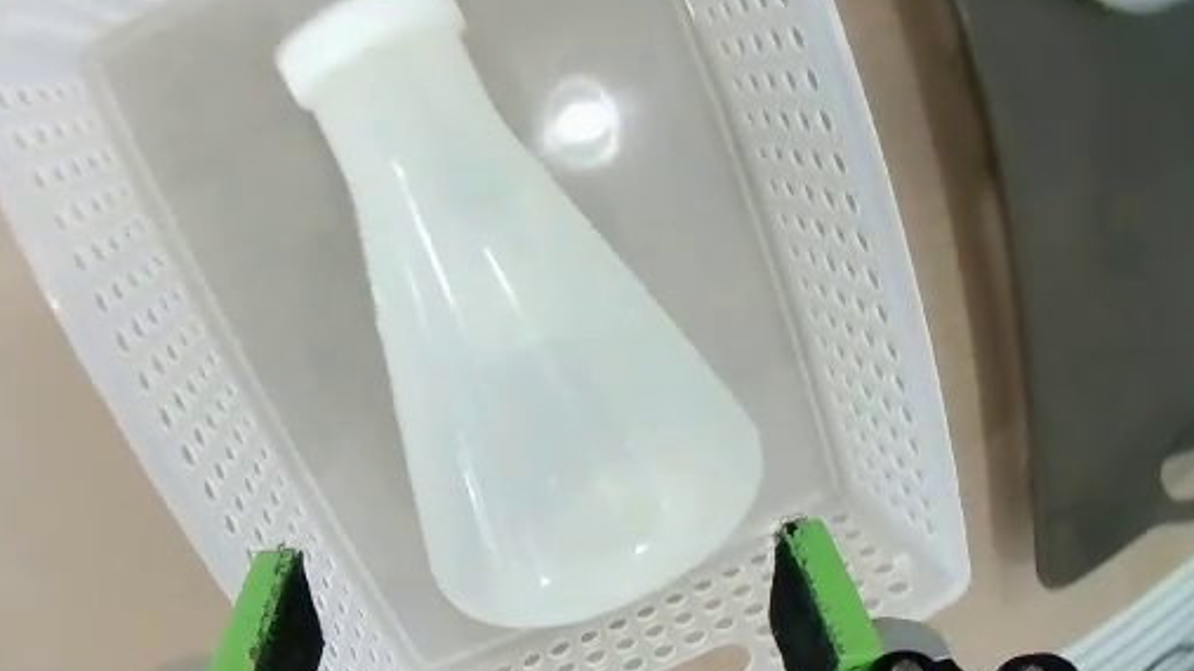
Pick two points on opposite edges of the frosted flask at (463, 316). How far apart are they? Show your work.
True span ≈ 17.1 cm
Opposite edges: (278, 53), (653, 587)
Span in the image = sqrt((653 - 278)^2 + (587 - 53)^2) = 653 px
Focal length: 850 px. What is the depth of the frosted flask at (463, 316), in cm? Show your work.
Depth = focal length * true span / span in the image = 850 * 17.1 / 653 = 22.3 cm
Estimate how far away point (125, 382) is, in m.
0.204
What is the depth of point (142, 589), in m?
0.297
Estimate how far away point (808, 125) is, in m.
0.227
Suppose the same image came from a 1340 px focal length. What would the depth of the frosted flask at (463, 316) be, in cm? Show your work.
Depth = focal length * true span / span in the image = 1340 * 17.1 / 653 = 35.1 cm
